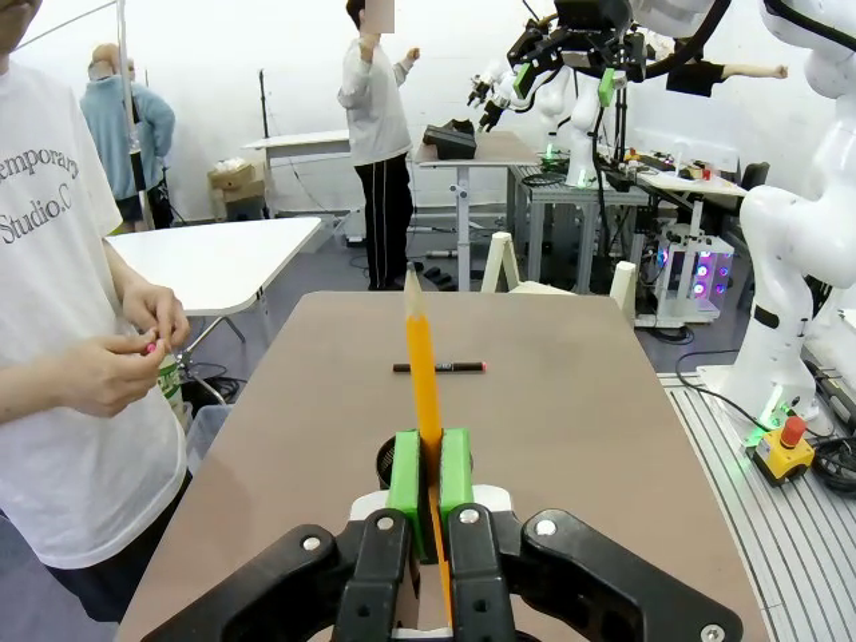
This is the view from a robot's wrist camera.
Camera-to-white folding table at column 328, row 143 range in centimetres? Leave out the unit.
350.7
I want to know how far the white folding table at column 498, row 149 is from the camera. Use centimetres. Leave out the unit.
253.2
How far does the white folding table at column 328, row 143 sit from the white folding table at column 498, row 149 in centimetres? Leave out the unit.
158.5
